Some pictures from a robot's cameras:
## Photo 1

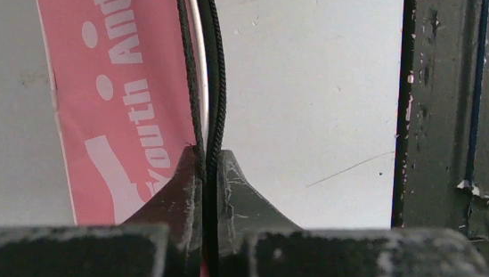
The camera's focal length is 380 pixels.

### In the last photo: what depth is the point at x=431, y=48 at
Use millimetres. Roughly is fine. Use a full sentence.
Relative to the camera, the point at x=431, y=48 sits at a depth of 295 mm.

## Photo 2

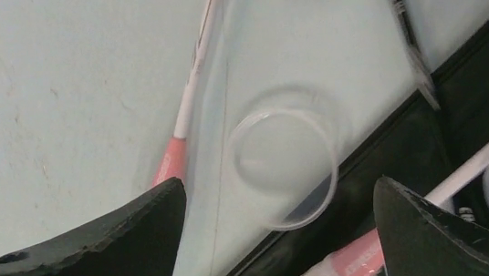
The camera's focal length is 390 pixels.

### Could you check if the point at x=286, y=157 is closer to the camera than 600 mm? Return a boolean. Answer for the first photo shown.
True

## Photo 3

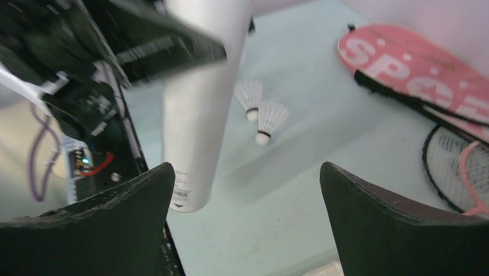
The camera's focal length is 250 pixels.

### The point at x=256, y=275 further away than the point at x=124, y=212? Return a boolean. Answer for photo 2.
True

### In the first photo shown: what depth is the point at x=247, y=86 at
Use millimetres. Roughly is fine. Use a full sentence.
Seen from the camera, the point at x=247, y=86 lies at a depth of 271 mm.

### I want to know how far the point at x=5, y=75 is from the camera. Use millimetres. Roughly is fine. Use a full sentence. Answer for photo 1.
The distance from the camera to the point at x=5, y=75 is 232 mm.

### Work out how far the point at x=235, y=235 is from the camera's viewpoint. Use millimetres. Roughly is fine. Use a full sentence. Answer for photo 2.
The estimated depth of the point at x=235, y=235 from the camera is 243 mm.

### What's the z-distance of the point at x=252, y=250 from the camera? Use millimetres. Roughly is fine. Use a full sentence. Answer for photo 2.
The distance between the camera and the point at x=252, y=250 comes out to 237 mm.

